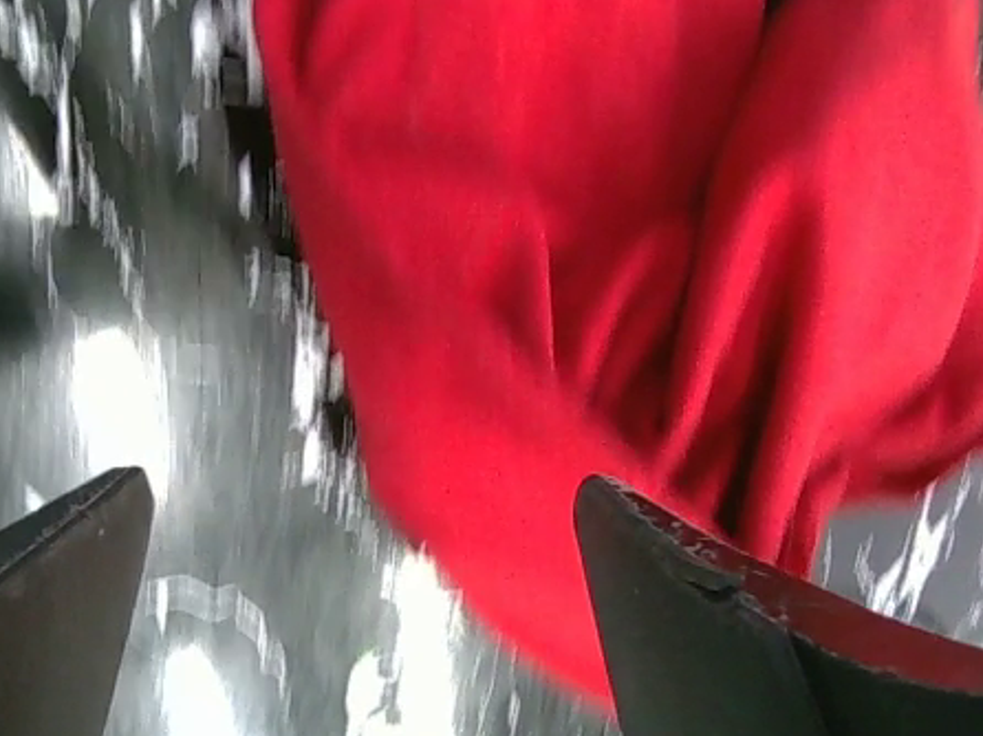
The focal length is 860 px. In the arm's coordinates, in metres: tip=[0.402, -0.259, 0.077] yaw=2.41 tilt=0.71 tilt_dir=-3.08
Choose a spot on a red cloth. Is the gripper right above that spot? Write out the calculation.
Red cloth: at (671, 245)
Where the gripper would land: (223, 381)
Gap right in the image ≈ 0.094 m
Gap up in the image ≈ 0.031 m
Image right, in the arm's axes = (cos(yaw), sin(yaw)) = (cos(2.41), sin(2.41)) = (-0.744, 0.668)
Image up, in the arm's axes = (-sin(yaw), cos(yaw)) = (-0.668, -0.744)
Move = gap right · image right + gap up · image up = 0.094 · (-0.744, 0.668) + 0.031 · (-0.668, -0.744) = (-0.091, 0.040) m
New position = tip + move = (0.402, -0.259) + (-0.091, 0.040) = (0.311, -0.219) m
Length of the move = √((-0.091)² + 0.040²) = 0.099 m
Lined up (within 0.02 m)? 0.099 ≥ 0.02, so no
